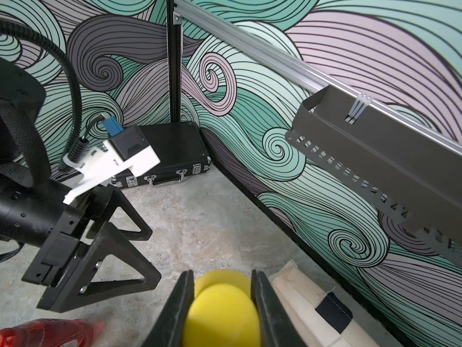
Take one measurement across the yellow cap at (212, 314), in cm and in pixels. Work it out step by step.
Actual size ≈ 2.6 cm
Edges: (187, 314), (257, 314)
Size in pixels = 257 − 187 = 70 px
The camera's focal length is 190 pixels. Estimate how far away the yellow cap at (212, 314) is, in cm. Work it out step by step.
Distance = focal length × actual size ÷ size in pixels = 190 × 2.6 ÷ 70 = 7.1 cm
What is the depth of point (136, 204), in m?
0.566
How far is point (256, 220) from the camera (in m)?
0.607
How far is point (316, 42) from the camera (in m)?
0.367
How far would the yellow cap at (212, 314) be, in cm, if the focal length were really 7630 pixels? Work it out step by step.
Distance = focal length × actual size ÷ size in pixels = 7630 × 2.6 ÷ 70 = 283.4 cm
